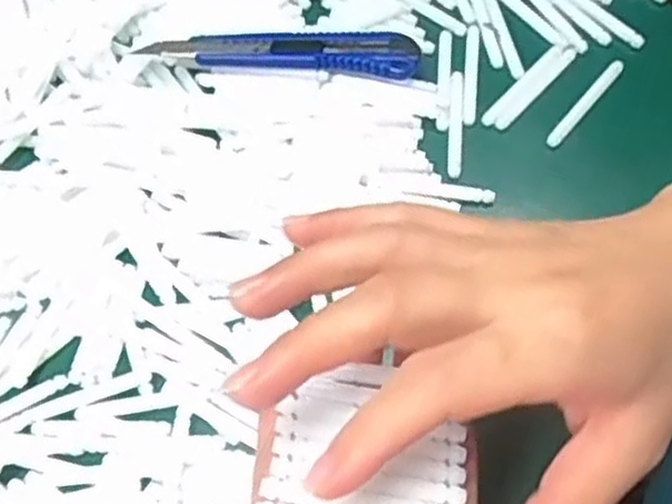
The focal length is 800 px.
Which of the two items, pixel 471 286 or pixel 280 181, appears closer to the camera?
pixel 471 286

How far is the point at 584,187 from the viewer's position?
37.8cm

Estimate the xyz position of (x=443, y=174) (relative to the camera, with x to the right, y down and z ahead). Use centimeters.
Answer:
(5.1, -3.7, 38.0)

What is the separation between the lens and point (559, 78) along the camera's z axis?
39.9cm

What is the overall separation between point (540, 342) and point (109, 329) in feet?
0.683

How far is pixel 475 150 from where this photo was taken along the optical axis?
1.264 feet

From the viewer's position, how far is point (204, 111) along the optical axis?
0.399 m

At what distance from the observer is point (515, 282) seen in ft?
0.754

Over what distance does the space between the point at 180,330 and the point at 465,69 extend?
0.626 ft

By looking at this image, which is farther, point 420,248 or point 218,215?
point 218,215

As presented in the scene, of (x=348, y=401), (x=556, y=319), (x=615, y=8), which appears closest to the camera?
(x=556, y=319)

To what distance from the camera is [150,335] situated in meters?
0.350

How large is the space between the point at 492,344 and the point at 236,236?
18.2 centimetres

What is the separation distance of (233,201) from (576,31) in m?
0.195

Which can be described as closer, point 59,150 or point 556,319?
point 556,319

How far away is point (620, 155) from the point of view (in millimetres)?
386

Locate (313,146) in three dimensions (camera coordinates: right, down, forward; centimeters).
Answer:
(-1.1, -5.1, 38.4)

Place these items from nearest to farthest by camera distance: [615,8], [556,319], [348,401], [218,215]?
1. [556,319]
2. [348,401]
3. [218,215]
4. [615,8]

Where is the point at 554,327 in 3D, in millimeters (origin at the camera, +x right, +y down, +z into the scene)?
(59, 20, 216)

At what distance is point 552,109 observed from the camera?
39.7 centimetres

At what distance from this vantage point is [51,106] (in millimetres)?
406

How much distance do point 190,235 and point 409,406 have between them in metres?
0.191
